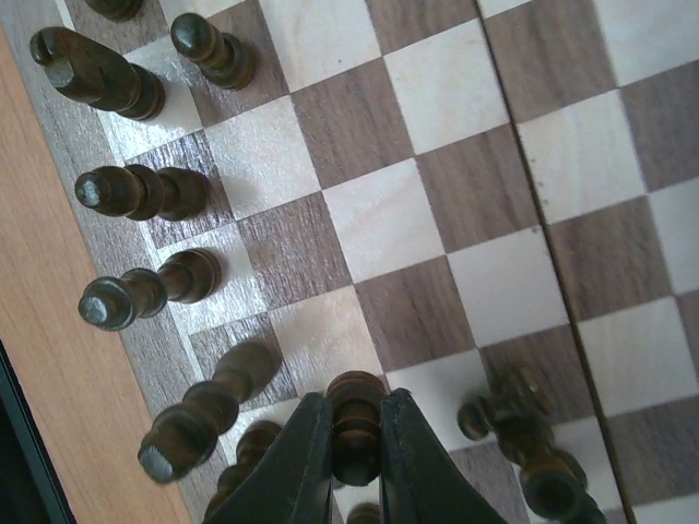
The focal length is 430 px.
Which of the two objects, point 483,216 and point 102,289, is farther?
point 483,216

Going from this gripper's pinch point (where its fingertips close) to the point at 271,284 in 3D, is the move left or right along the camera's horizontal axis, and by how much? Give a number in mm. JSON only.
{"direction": "left", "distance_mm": 26}

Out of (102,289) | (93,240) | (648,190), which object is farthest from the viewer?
(93,240)

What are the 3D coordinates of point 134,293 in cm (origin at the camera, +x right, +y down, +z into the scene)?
(-5.0, 0.7, 10.0)

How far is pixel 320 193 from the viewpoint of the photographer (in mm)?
132

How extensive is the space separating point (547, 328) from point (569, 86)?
7.0 centimetres

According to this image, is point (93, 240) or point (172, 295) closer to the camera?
point (172, 295)

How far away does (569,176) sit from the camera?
12.2cm

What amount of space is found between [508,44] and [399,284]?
0.07 m

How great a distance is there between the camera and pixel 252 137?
13.2cm

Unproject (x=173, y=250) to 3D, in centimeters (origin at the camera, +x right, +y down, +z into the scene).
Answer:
(-5.9, -0.4, 14.1)

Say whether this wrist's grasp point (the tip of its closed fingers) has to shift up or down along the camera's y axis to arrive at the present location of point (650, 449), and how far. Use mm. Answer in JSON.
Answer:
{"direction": "down", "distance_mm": 23}

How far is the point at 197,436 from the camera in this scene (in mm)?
96

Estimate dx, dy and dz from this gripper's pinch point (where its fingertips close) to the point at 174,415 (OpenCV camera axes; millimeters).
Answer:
(-41, 1, 2)

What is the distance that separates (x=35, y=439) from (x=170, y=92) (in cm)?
19.0

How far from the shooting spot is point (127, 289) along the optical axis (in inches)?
3.87

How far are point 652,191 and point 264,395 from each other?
0.13 m

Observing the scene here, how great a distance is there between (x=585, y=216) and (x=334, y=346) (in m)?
0.09

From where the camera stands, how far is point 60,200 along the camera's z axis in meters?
0.17

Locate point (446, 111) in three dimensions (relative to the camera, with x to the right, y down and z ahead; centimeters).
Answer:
(2.8, -4.3, 12.4)

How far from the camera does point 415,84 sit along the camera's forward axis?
124mm

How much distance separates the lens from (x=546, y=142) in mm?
121

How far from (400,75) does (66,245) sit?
14.7 centimetres

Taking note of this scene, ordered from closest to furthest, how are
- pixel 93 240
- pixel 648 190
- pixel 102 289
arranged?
pixel 102 289 < pixel 648 190 < pixel 93 240

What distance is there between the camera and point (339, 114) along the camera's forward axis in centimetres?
12.8

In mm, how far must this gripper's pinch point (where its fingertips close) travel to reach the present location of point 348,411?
4

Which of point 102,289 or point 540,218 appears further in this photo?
point 540,218
